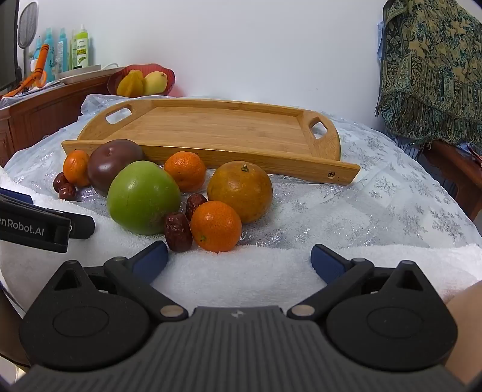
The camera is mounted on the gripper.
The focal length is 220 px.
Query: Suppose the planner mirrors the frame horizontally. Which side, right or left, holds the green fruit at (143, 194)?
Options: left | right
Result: right
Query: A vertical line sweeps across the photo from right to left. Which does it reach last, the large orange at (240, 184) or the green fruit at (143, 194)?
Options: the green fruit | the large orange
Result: the green fruit
